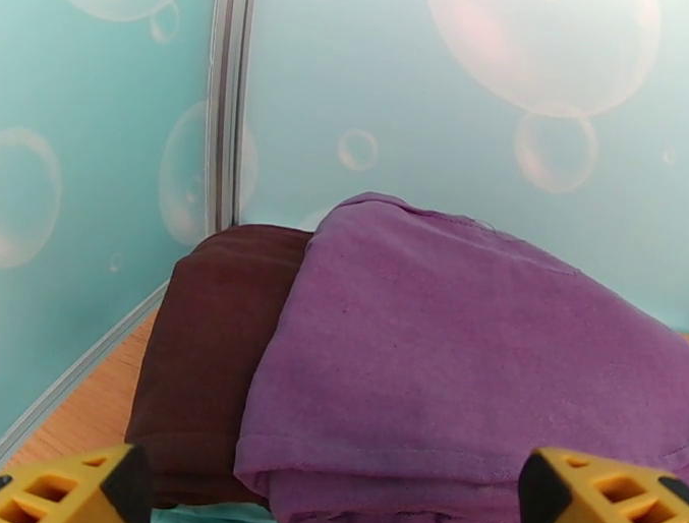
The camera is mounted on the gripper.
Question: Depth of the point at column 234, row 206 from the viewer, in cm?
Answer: Maybe 54.4 cm.

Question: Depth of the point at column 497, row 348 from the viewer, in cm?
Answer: 21.9 cm.

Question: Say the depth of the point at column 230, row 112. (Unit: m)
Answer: It's 0.481 m away.

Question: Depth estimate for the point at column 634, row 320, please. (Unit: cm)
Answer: About 24.3 cm.

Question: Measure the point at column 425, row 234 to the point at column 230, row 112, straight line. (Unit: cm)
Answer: It's about 31.5 cm.

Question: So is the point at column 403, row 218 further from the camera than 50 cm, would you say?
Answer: Nope.

